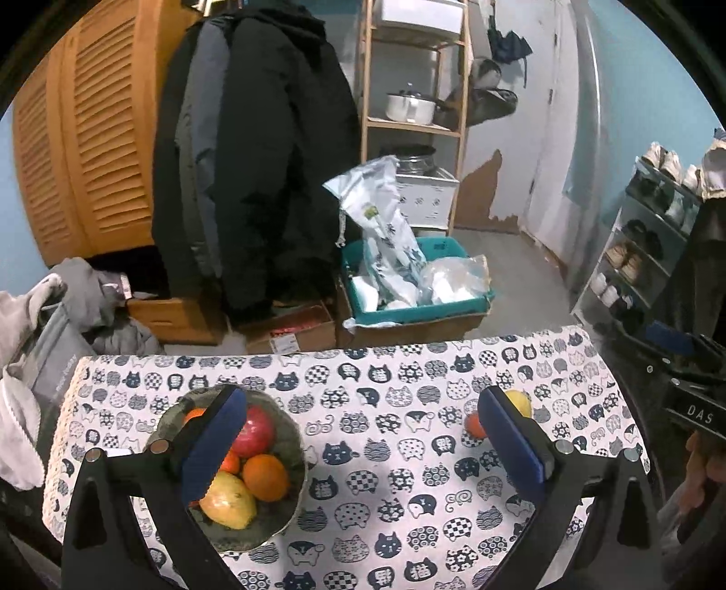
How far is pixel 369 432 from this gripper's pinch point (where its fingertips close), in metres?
0.261

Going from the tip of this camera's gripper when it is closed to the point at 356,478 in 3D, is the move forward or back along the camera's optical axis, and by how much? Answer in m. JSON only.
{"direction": "forward", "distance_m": 0.172}

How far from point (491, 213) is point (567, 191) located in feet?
1.906

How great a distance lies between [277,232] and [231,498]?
55.4cm

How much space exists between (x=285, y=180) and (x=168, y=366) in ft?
1.397

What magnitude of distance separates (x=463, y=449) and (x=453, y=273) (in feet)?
1.366

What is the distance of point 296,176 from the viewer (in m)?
0.542

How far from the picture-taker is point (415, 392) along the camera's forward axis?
42.2 centimetres

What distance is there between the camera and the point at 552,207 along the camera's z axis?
1447 mm

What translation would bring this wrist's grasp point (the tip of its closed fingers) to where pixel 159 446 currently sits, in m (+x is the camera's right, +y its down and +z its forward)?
(-0.063, 0.009, -0.068)

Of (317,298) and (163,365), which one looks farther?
(317,298)

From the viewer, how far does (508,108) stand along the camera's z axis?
60.3 cm

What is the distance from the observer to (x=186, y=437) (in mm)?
69

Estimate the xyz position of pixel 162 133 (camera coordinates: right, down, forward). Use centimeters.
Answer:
(-43.1, -37.5, 39.8)

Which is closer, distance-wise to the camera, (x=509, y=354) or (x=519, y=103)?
(x=509, y=354)

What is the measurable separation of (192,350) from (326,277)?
0.591 metres

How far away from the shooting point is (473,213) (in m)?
1.677

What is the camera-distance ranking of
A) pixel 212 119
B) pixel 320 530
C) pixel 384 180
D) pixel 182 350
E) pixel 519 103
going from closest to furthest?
pixel 320 530
pixel 212 119
pixel 384 180
pixel 182 350
pixel 519 103

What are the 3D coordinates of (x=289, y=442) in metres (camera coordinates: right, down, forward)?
(-0.095, 0.180, 0.330)

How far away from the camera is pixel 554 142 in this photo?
4.076 feet

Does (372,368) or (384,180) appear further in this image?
(384,180)

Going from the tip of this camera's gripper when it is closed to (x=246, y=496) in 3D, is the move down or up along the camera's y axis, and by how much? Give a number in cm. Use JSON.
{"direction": "down", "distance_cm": 18.8}

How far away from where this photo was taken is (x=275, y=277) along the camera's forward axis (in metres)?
0.714

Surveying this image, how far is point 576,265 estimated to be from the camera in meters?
1.234

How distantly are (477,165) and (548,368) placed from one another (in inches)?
56.77

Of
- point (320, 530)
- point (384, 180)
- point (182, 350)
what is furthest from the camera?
point (182, 350)

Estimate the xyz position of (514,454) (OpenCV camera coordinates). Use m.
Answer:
(0.051, 0.049, 0.073)
